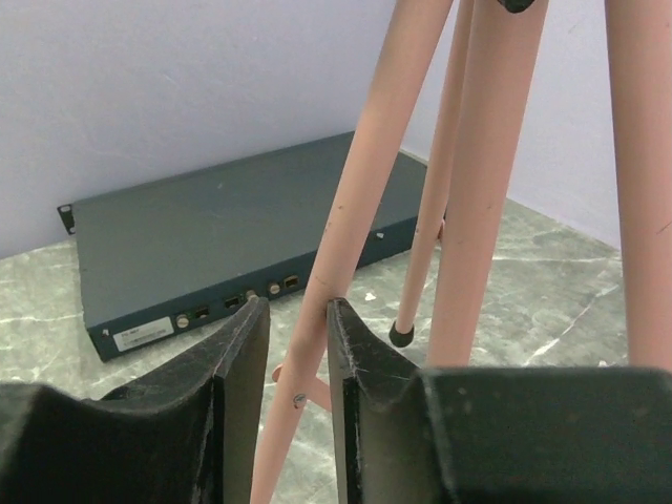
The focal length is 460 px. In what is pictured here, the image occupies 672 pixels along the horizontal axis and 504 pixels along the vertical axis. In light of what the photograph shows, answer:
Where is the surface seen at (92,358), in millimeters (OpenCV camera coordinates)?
(-224, 98, 409)

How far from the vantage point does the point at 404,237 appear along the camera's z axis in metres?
0.513

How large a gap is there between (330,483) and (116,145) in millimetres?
515

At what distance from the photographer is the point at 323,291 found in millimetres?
143

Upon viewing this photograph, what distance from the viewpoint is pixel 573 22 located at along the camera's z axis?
1.612 ft

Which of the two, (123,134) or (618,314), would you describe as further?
(123,134)

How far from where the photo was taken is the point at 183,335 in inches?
16.82

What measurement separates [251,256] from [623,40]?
382 millimetres

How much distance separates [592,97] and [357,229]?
0.480 m

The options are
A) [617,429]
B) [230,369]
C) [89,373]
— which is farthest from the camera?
[89,373]

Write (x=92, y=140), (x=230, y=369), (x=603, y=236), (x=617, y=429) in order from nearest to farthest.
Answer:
(x=617, y=429)
(x=230, y=369)
(x=603, y=236)
(x=92, y=140)

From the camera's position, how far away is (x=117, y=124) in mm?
590

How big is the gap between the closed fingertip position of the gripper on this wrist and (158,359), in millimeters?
305

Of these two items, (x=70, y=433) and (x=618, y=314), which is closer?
(x=70, y=433)

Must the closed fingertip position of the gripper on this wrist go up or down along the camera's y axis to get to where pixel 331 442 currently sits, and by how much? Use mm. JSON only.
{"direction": "down", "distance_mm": 119}

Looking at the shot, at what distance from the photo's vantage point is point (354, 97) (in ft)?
2.487

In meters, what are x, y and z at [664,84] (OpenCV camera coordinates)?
(0.080, -0.041, 0.114)

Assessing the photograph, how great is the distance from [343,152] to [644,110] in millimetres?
574

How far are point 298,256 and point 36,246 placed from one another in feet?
1.321

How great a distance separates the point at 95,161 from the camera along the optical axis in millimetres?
597

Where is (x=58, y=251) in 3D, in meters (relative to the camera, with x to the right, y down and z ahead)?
(-0.361, -0.001, 0.573)

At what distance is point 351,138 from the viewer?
72.5 cm

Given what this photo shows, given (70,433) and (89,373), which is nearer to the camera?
(70,433)

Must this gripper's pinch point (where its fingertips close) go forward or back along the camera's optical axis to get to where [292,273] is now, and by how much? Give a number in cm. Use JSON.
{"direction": "forward", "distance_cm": 30.9}

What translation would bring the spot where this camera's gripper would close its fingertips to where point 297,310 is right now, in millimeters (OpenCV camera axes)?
(-26, 40, 302)

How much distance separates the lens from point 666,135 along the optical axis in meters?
0.118

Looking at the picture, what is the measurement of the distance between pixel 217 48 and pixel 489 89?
1.916 feet
